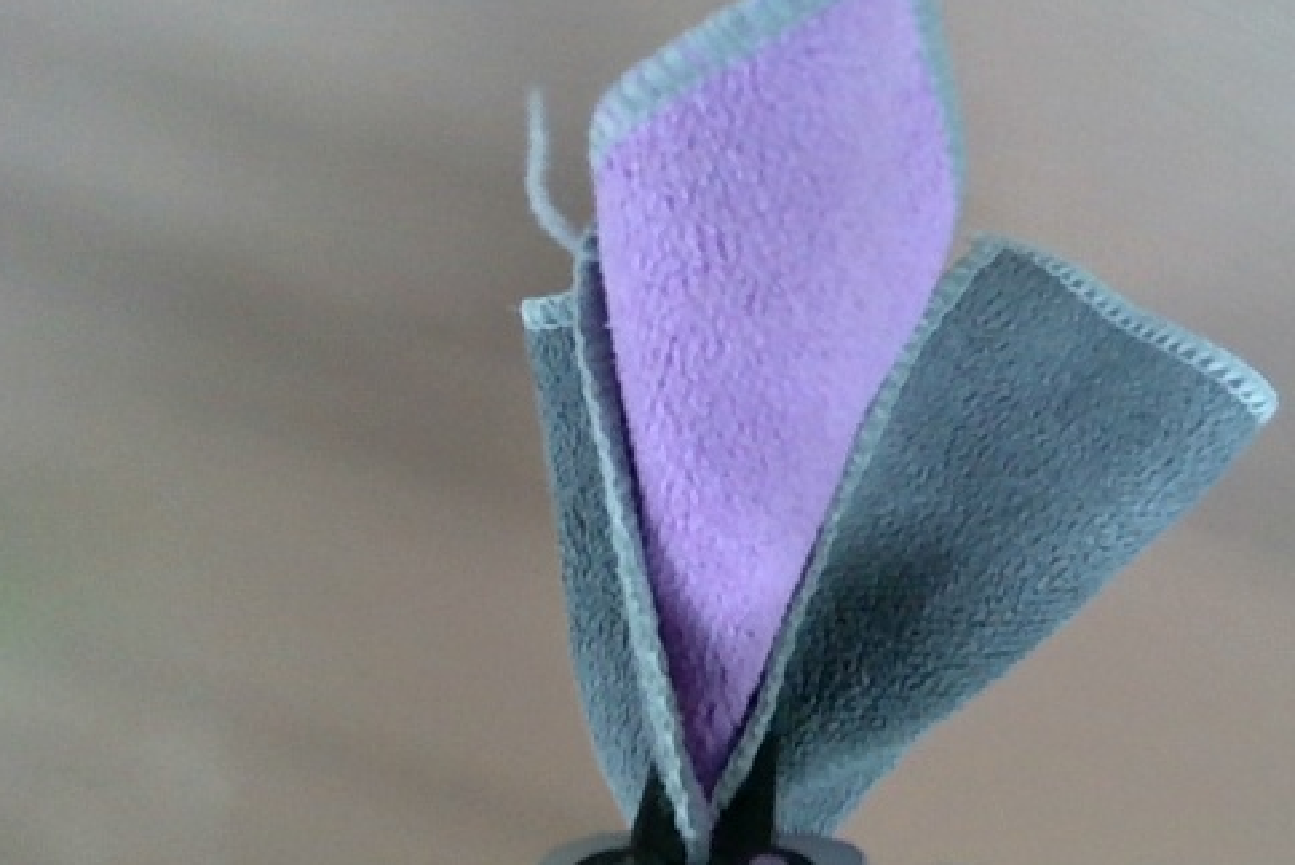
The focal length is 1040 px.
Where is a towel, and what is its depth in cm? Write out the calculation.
Location: (849, 469)
Endpoints: (591, 146), (1010, 664)
Size in the image = sqrt((1010 - 591)^2 + (664 - 146)^2) = 666 px
Physical size ≈ 11.2 cm
Depth = focal length * physical size / size in the image = 1040 * 11.2 / 666 = 17.5 cm
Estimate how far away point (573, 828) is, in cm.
54.3
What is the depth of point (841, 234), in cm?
16.2
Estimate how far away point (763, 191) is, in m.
0.15
